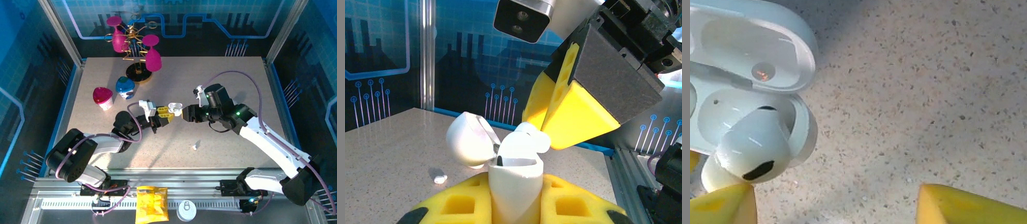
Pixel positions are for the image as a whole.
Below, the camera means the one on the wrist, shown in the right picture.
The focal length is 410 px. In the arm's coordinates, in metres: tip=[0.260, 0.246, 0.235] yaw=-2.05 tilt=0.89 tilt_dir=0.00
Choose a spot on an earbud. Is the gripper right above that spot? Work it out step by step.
Earbud: pixel (749, 152)
Going straight down, the gripper lands at: (997, 187)
Gap right in the image ≈ -0.015 m
Gap up in the image ≈ 0.011 m
Image right, in the arm's axes = (cos(yaw), sin(yaw)) = (cos(-2.05), sin(-2.05)) = (-0.461, -0.887)
Image up, in the arm's axes = (-sin(yaw), cos(yaw)) = (0.887, -0.461)
Move = gap right × image right + gap up × image up = -0.015 × (-0.461, -0.887) + 0.011 × (0.887, -0.461) = (0.017, 0.008) m
New position = tip + move = (0.260, 0.246) + (0.017, 0.008) = (0.277, 0.254) m
Distance to move = √(0.017² + 0.008²) = 0.019 m
Lined up (within 0.02 m)? 0.019 < 0.02, so yes
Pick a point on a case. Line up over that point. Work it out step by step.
Case: pixel (704, 82)
Going straight down, the gripper lands at: (997, 187)
Gap right in the image ≈ -0.032 m
Gap up in the image ≈ 0.031 m
Image right, in the arm's axes = (cos(yaw), sin(yaw)) = (cos(-2.05), sin(-2.05)) = (-0.461, -0.887)
Image up, in the arm's axes = (-sin(yaw), cos(yaw)) = (0.887, -0.461)
Move = gap right × image right + gap up × image up = -0.032 × (-0.461, -0.887) + 0.031 × (0.887, -0.461) = (0.042, 0.014) m
New position = tip + move = (0.260, 0.246) + (0.042, 0.014) = (0.302, 0.260) m
Distance to move = √(0.042² + 0.014²) = 0.044 m
Lined up before moving (within 0.02 m)? 0.044 ≥ 0.02, so no
